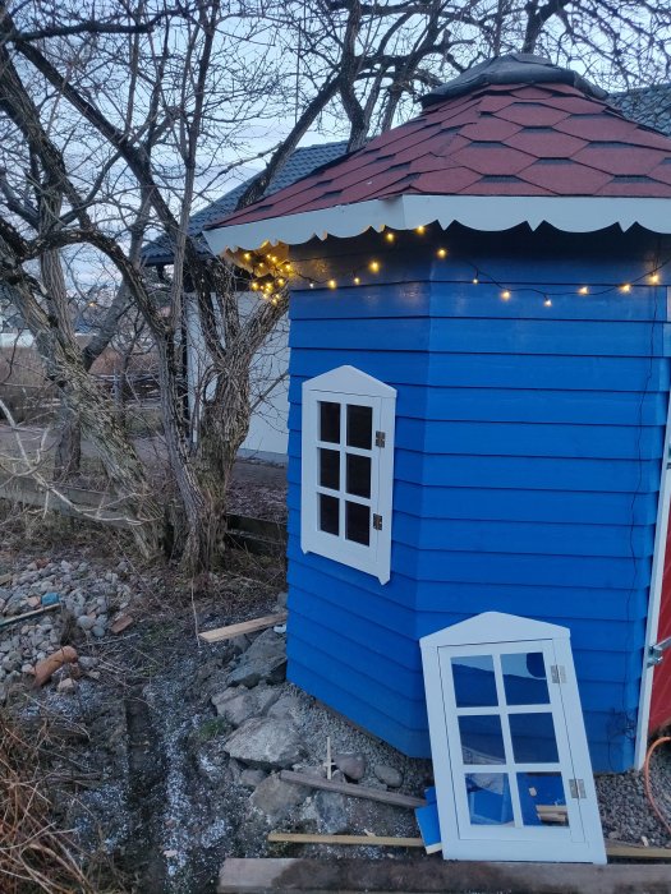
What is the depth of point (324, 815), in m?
3.004
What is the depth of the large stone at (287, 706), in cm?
377.1
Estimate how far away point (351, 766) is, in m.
3.236
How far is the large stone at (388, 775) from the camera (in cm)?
319.7
